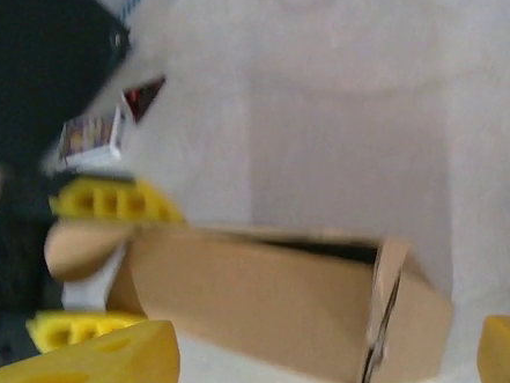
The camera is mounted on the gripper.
<question>Give the distance from the end effector fingertips to the cardboard @ (341, 309).</question>
<answer>9.2 cm</answer>
